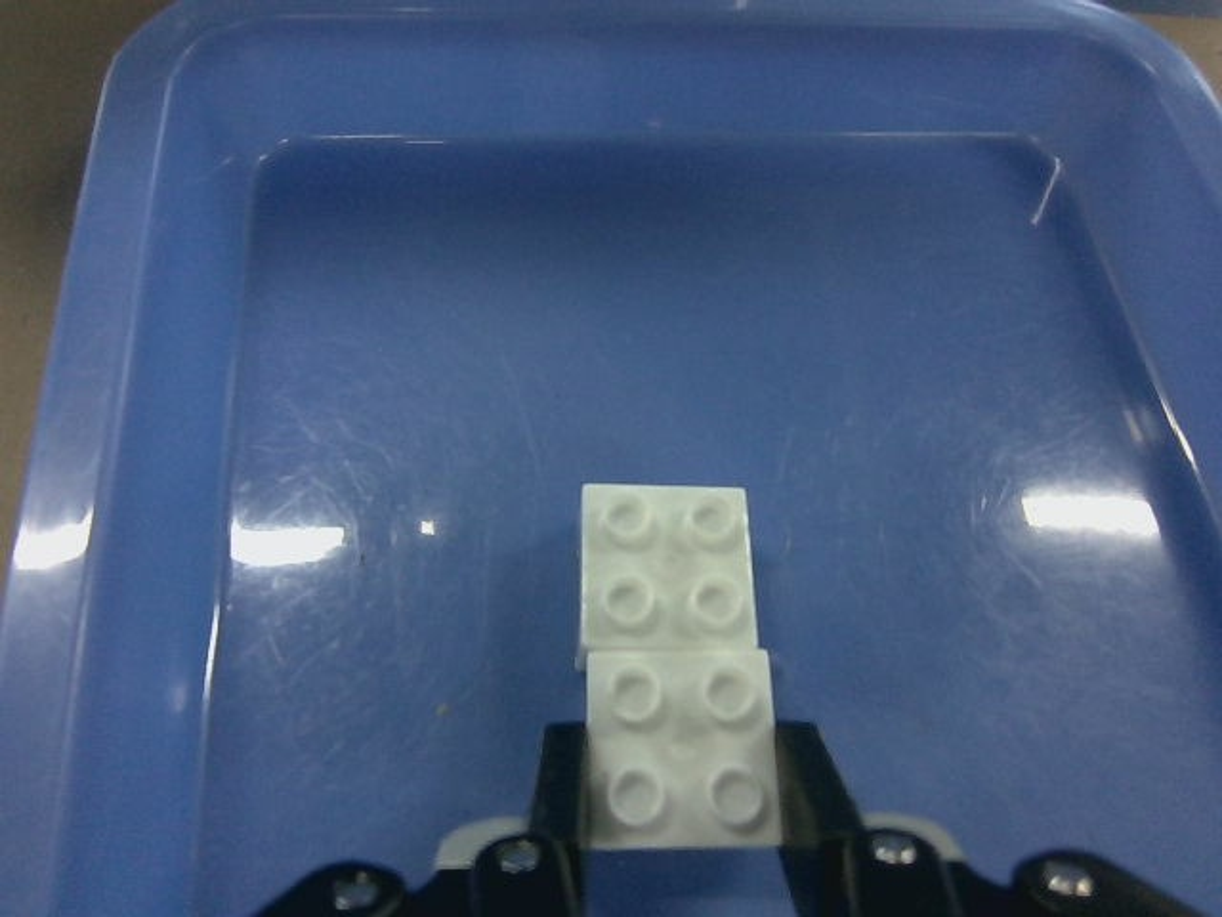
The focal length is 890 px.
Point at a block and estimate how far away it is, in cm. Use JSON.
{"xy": [676, 721], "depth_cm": 14.8}
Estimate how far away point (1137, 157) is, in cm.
22.9
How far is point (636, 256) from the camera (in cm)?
22.1
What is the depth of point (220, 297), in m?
0.20
